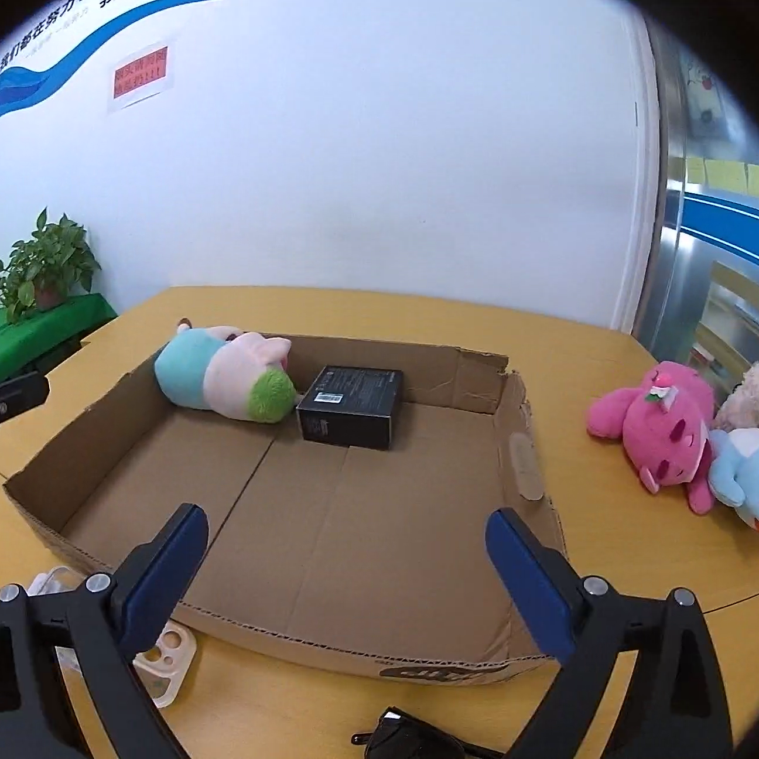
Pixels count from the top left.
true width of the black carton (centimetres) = 10.4
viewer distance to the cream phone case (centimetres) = 18.3
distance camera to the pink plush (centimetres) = 30.2
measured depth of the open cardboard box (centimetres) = 28.3
